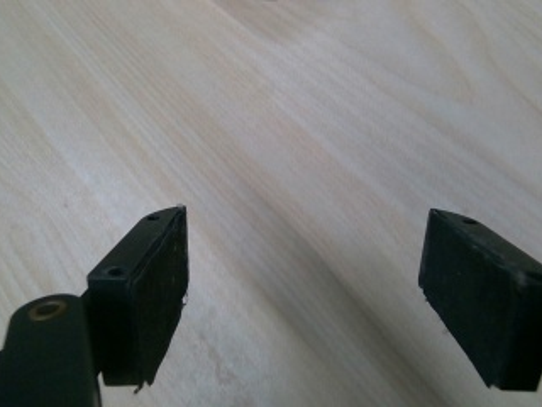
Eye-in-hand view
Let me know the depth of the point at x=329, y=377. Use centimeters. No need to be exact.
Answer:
13
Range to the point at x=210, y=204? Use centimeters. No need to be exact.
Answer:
14
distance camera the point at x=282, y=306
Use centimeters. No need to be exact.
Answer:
13
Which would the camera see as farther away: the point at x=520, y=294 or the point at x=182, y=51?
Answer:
point at x=182, y=51
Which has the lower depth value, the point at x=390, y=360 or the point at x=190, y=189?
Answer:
point at x=390, y=360
